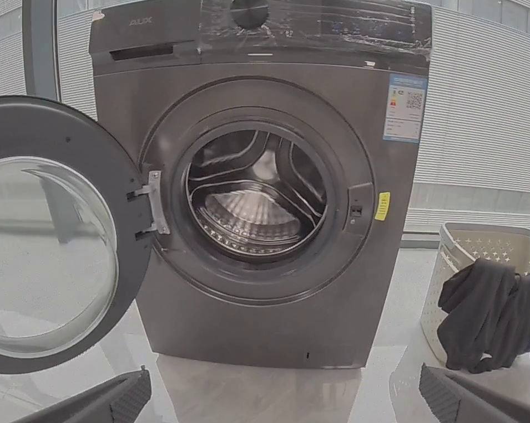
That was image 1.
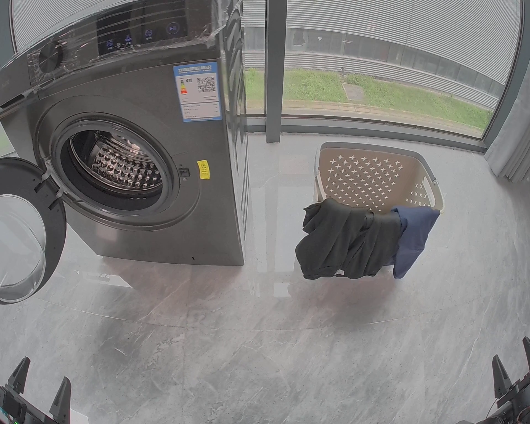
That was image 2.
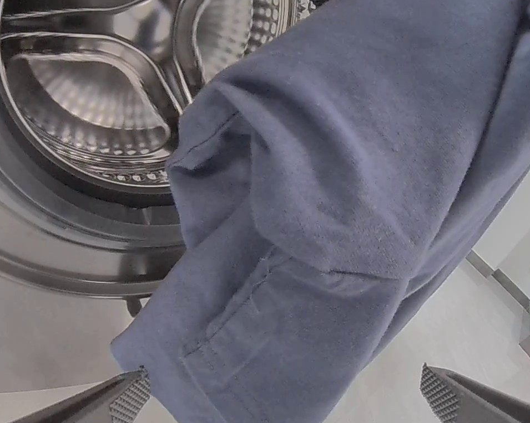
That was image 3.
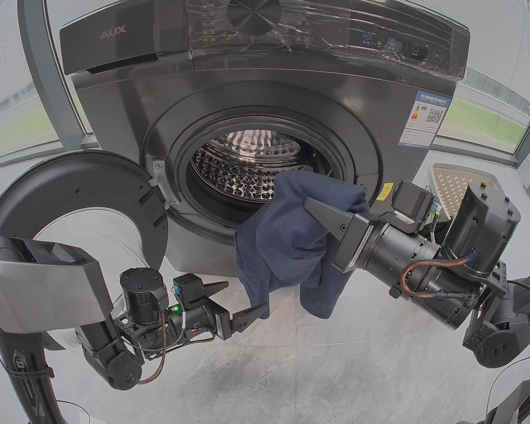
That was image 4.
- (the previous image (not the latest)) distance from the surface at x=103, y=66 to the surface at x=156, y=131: 5.7 inches
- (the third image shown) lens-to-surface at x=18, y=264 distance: 7.8 inches
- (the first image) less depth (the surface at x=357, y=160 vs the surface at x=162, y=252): the surface at x=357, y=160
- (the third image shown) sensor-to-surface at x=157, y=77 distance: 16.9 inches
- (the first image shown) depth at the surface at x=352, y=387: 25.4 inches
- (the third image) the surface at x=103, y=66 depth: 15.1 inches
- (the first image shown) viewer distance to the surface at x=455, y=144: 47.2 inches
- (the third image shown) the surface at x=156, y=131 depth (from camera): 19.6 inches
